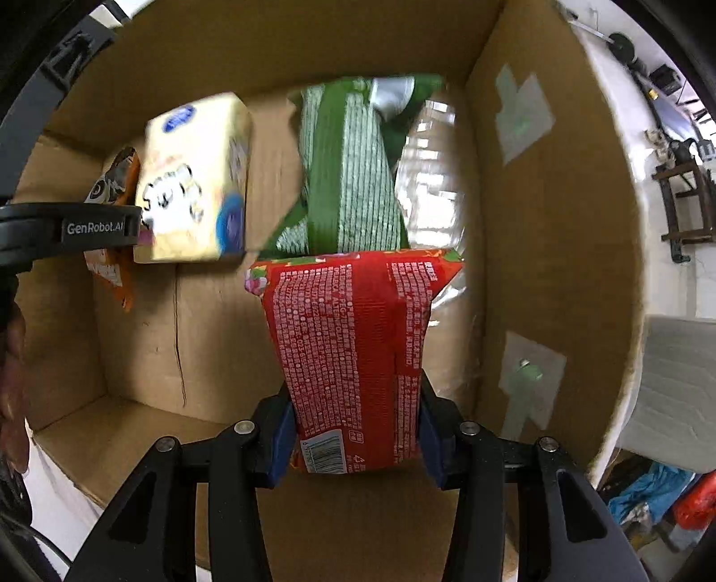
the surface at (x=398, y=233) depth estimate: 108 mm.
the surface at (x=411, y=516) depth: 99 mm.
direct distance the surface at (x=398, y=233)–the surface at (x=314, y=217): 34 mm.
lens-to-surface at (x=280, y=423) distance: 79 mm.
